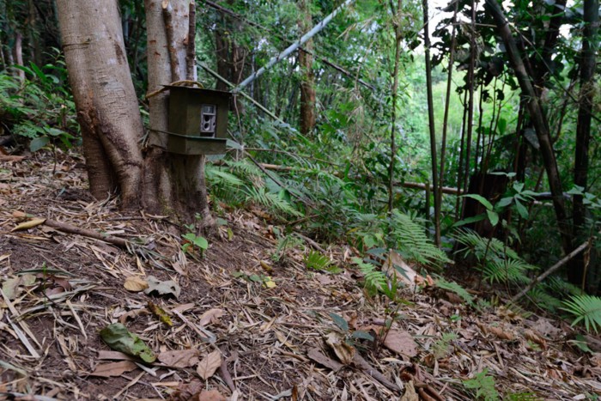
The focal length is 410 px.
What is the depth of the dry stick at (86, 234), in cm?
164.0
